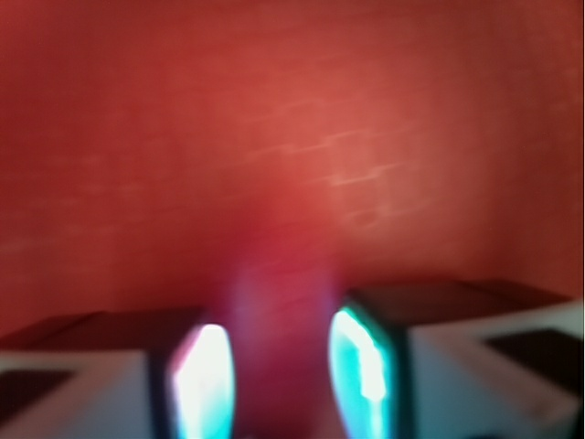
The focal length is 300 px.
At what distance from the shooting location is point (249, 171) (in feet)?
0.229

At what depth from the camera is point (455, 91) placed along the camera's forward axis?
7.1 cm

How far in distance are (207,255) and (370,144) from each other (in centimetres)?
4.6

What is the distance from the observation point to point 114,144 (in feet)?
0.234

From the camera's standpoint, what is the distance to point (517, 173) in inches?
2.74

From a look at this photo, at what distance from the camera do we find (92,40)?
0.071 meters

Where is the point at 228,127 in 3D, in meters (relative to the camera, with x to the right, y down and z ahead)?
(-0.012, -0.022, 0.070)

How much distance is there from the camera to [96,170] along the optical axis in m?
0.072

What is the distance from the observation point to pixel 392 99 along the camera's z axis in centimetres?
7.0

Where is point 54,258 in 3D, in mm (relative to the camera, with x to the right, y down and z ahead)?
(-56, 9, 73)

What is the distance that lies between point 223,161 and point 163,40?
34 mm

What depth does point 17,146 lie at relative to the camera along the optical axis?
0.076m

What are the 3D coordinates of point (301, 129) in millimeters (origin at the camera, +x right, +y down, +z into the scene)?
(5, -22, 69)

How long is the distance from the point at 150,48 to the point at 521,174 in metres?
0.096

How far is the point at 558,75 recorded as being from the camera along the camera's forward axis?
0.069 metres

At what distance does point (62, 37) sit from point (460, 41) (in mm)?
101

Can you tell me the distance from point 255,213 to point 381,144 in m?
0.033

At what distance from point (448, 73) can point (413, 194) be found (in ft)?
0.105
